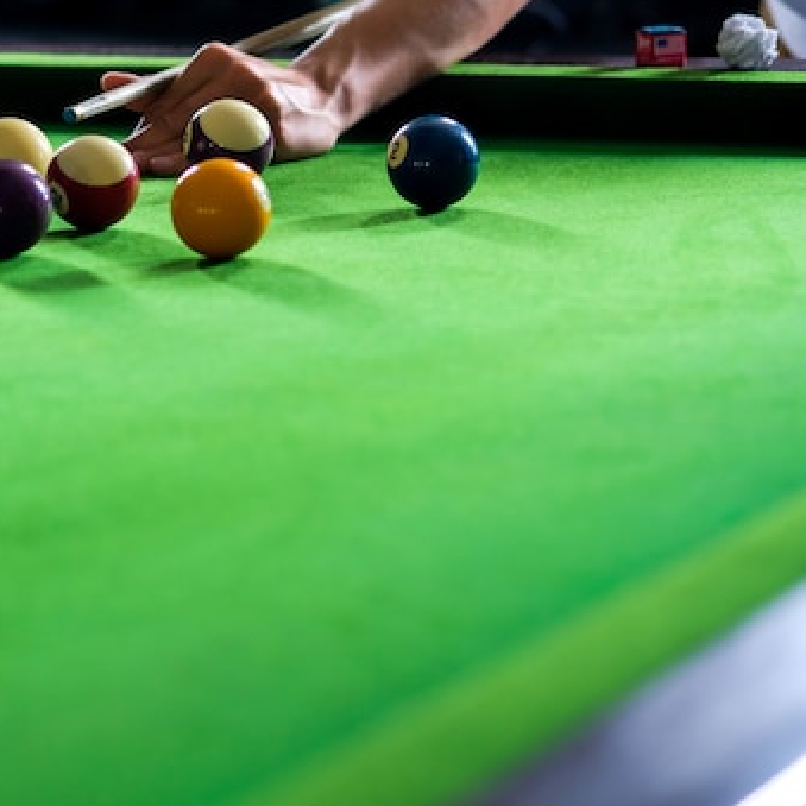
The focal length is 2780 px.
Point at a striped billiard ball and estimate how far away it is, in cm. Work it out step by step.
Position in the image: (93, 181)
Endpoints: (89, 136), (98, 229)
Span in pixels = √((98 - 89)² + (229 - 136)²) = 93 px
Physical span ≈ 5.3 cm
Distance from the camera = focal length · physical span / span in pixels = 2780 · 5.3 / 93 = 158.4 cm
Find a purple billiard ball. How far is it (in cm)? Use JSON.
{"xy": [3, 208], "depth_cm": 148.9}
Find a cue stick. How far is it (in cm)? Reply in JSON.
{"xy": [248, 46], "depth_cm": 200.6}
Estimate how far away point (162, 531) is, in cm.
109.7
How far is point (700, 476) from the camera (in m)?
1.13
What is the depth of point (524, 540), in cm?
107.8
